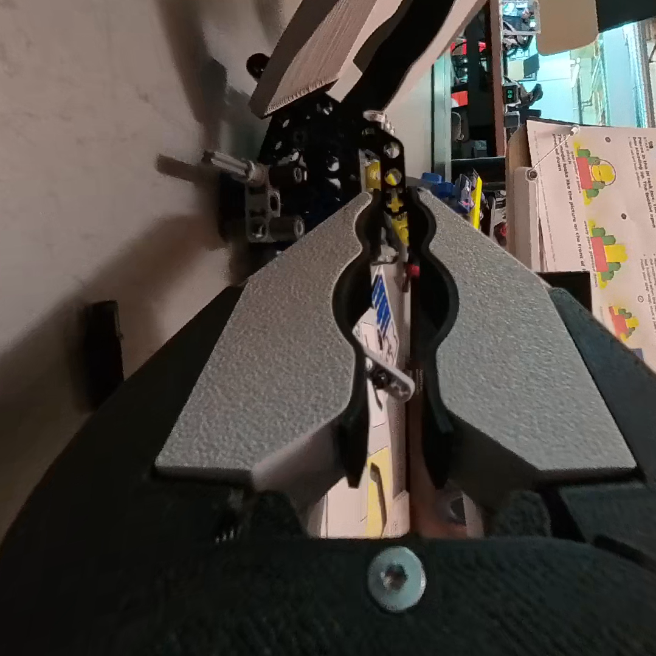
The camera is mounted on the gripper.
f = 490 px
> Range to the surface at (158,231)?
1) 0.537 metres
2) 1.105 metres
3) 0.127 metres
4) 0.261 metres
3
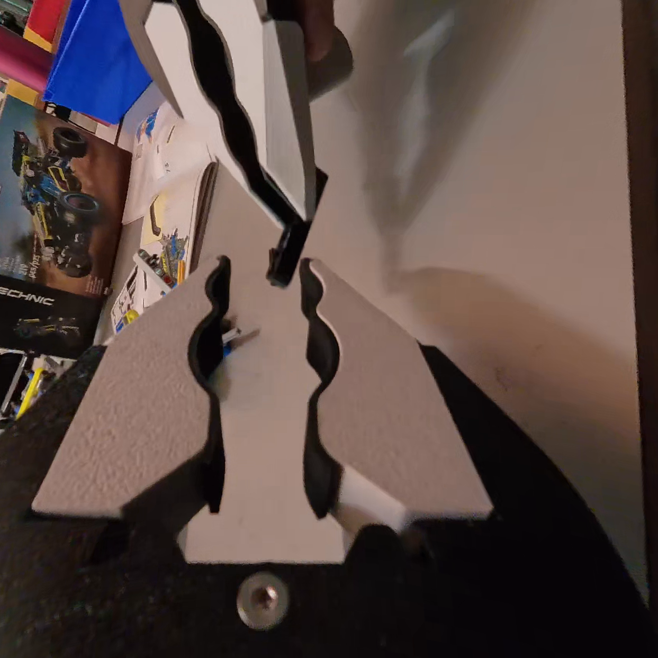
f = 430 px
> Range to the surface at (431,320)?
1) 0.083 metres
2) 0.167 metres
2
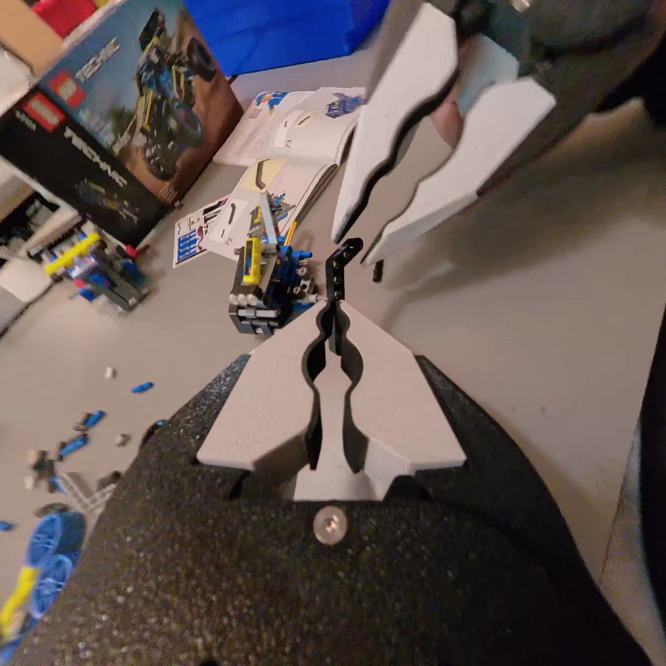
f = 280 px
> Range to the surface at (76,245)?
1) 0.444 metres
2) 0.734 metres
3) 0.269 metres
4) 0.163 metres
3
